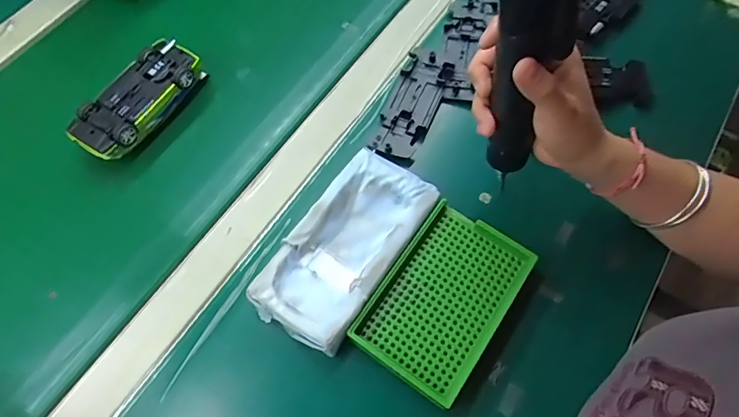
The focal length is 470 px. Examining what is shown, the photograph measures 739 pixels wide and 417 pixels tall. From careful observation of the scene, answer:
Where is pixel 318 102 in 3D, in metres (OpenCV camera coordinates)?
(-0.052, -0.106, 0.473)

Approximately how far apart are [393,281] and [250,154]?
0.628ft

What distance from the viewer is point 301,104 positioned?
47.1cm

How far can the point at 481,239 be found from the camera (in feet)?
1.288

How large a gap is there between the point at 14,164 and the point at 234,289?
22.67 inches

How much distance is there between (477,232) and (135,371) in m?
0.294

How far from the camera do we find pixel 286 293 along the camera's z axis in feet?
1.187

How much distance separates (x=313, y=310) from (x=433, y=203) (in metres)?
0.130

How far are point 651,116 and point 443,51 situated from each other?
8.65 inches

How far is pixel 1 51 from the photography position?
0.496 metres

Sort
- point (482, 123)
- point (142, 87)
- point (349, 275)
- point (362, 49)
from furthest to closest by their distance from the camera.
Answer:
point (362, 49) > point (142, 87) > point (349, 275) > point (482, 123)

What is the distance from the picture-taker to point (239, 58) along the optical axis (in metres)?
0.632

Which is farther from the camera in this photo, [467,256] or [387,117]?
[387,117]

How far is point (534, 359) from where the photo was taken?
368mm

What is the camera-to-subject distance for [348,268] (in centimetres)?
38.2

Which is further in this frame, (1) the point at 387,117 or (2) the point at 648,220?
(1) the point at 387,117

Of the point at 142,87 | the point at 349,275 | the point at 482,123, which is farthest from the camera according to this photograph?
the point at 142,87

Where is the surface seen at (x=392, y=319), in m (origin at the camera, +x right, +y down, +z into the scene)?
(0.018, 0.086, 0.369)

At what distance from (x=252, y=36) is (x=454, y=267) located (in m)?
0.405

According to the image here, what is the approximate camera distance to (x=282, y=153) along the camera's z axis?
44.2cm

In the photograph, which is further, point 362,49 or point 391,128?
point 362,49

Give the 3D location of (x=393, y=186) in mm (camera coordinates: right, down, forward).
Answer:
(20, -19, 398)

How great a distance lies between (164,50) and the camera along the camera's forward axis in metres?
0.459
